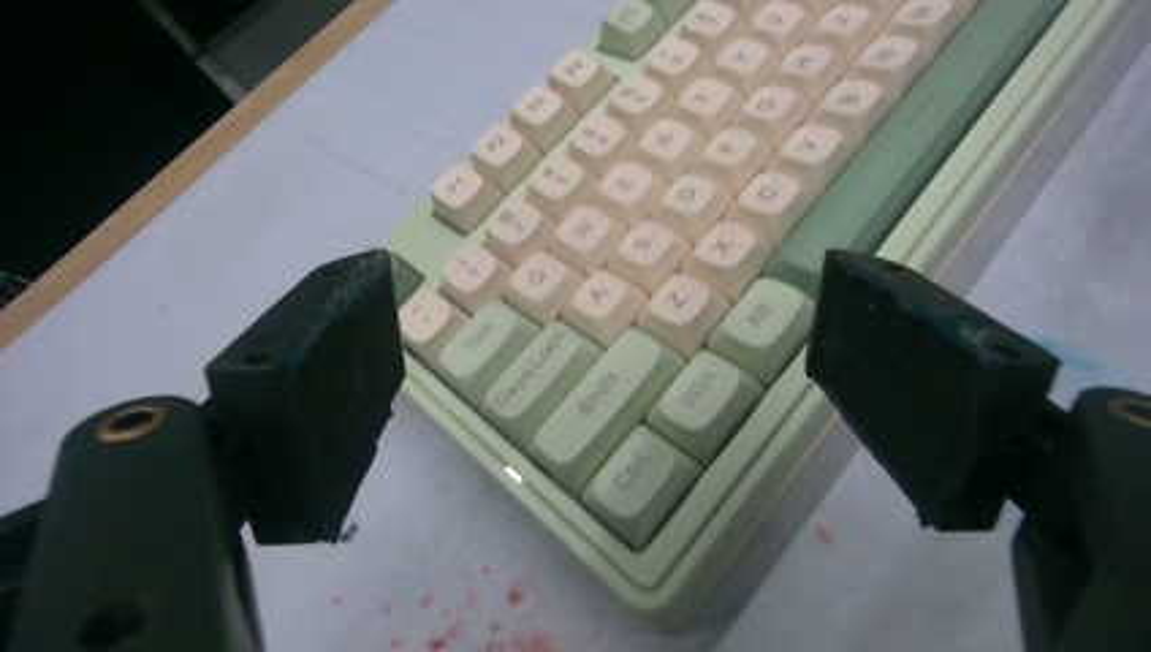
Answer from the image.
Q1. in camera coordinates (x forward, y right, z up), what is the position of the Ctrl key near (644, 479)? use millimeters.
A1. 124, 14, -32

